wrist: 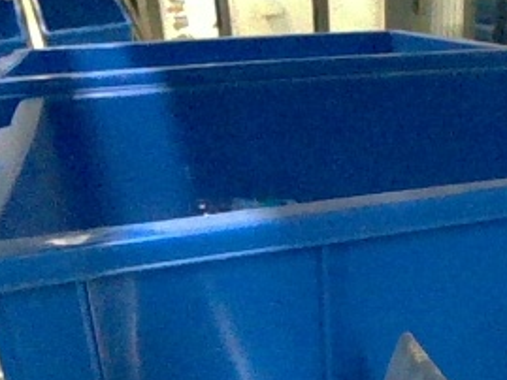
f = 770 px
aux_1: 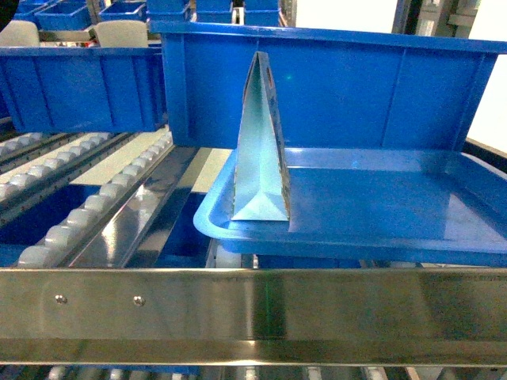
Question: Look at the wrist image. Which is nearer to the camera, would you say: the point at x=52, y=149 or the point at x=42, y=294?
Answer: the point at x=42, y=294

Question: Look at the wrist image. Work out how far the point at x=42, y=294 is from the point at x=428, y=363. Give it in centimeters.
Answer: approx. 14.9cm

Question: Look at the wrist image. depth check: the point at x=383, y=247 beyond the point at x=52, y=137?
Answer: no

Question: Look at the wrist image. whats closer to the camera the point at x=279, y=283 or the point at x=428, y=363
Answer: the point at x=428, y=363

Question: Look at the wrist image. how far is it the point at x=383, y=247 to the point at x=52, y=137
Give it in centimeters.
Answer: approx. 33.1cm

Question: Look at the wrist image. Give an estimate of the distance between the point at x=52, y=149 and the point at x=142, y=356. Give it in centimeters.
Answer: approx. 27.8cm

